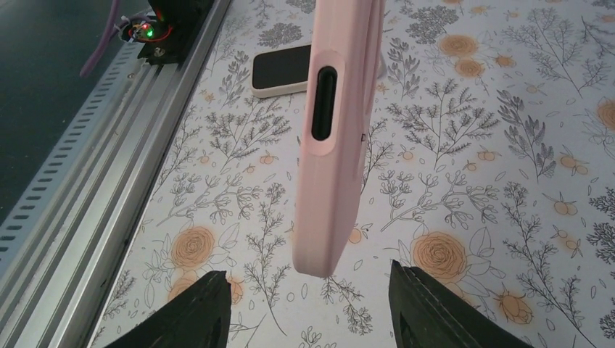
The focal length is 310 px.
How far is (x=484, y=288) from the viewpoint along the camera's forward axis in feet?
0.715

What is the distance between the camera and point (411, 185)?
0.271 m

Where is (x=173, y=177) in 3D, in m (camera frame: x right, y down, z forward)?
(-0.139, 0.000, 0.319)

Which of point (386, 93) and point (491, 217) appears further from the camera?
point (386, 93)

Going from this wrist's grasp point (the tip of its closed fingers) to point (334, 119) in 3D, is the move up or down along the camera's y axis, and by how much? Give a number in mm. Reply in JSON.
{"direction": "up", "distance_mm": 49}

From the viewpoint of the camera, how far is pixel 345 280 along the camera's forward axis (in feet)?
0.774

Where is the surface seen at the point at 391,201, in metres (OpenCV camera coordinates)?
(0.070, 0.021, 0.266)

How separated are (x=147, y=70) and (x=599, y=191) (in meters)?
0.512

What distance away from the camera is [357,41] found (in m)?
0.080

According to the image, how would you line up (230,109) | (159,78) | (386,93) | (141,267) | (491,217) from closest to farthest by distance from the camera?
1. (491,217)
2. (141,267)
3. (386,93)
4. (230,109)
5. (159,78)

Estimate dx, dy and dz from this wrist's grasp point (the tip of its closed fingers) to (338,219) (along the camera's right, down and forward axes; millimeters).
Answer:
(6, -22, -6)

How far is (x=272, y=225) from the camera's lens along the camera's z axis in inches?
10.68

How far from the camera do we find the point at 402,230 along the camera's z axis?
0.822ft

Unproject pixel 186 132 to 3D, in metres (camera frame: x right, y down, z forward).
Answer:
(-0.140, -0.051, 0.353)

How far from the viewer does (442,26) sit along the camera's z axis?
0.386 metres

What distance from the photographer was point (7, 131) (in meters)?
0.394

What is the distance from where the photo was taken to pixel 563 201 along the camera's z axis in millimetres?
243

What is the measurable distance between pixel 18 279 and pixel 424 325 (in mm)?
352

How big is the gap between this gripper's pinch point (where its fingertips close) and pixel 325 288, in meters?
0.149

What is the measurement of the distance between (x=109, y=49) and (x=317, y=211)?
0.530 meters

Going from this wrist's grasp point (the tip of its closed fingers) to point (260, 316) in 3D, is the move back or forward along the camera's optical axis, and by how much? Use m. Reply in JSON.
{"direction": "forward", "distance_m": 0.136}

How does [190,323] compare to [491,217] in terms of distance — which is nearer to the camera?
[190,323]

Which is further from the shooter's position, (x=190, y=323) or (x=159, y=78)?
(x=159, y=78)

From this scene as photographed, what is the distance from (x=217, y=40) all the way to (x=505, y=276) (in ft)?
1.453

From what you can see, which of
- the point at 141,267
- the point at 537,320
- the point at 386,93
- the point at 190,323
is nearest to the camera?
the point at 190,323

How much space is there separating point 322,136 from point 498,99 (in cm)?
29.9

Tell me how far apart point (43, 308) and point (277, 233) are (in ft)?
0.670
